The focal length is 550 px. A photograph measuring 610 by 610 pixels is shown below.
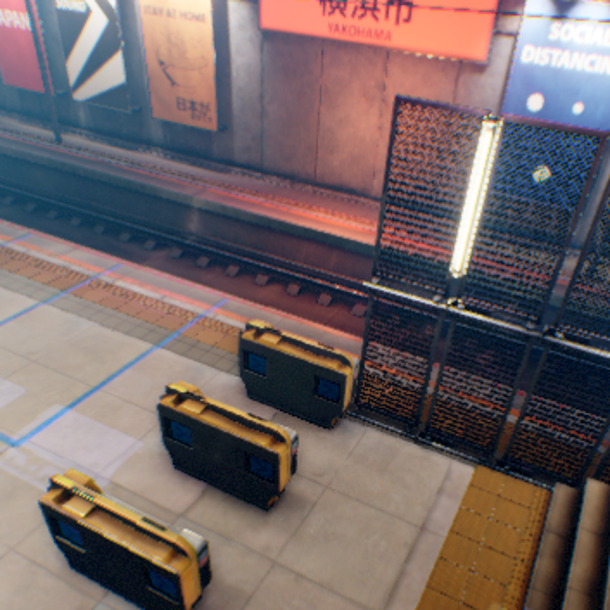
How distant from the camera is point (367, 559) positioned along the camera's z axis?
6790 millimetres

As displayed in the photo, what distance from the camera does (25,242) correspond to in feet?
48.2

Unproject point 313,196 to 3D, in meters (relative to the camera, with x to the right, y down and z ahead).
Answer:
(0.32, -3.32, 18.78)

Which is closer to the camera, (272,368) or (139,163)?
(272,368)

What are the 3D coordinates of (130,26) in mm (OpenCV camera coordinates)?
(-5602, -8726, 20162)

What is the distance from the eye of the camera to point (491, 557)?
6865 mm

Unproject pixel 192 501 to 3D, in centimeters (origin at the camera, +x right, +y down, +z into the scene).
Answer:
(-159, 282, 754)

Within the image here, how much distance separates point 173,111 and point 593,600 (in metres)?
18.6

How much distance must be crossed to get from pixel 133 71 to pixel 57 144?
398 centimetres

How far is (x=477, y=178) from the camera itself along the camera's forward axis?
22.6 feet

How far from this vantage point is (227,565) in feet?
21.8

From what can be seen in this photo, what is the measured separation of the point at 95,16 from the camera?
19.8 metres

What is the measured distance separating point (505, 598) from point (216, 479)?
165 inches

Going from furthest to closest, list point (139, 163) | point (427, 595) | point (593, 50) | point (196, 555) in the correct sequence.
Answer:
1. point (139, 163)
2. point (593, 50)
3. point (427, 595)
4. point (196, 555)

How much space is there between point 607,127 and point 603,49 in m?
1.62

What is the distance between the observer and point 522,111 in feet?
47.8

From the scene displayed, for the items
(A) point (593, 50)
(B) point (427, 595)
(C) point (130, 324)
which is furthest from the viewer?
(A) point (593, 50)

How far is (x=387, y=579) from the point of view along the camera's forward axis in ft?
21.4

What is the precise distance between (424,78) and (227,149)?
716 cm

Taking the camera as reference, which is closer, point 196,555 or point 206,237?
point 196,555

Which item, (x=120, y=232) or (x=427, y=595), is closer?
(x=427, y=595)

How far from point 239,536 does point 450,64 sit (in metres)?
13.5

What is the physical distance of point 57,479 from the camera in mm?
6058
